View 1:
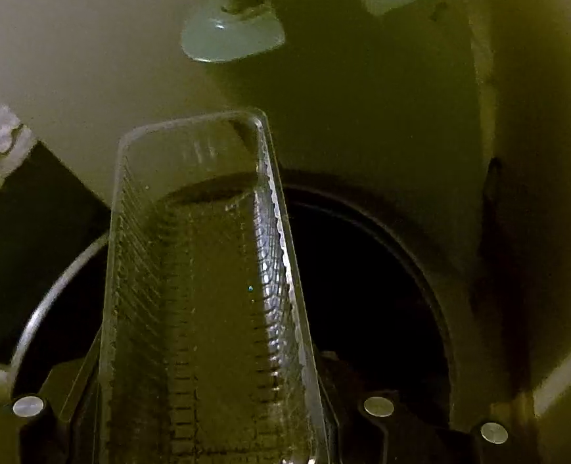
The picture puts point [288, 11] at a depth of 5.9 inches.
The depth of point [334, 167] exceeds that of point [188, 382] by 4.8 inches.
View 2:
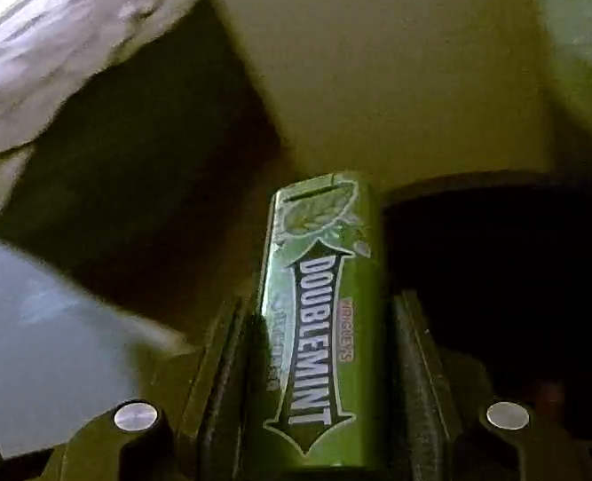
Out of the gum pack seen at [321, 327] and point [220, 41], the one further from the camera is point [220, 41].
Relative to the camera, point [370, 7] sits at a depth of 18.0 inches.
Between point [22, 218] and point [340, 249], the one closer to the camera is point [340, 249].
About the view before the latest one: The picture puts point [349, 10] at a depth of 5.9 inches.
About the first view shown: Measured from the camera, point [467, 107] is 8.1 inches away.
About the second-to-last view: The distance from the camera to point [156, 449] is 3.5 inches.
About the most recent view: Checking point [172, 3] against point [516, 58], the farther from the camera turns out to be point [172, 3].
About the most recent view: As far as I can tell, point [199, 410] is 3.4 inches from the camera.
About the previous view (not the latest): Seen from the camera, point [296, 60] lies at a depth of 6.7 inches.
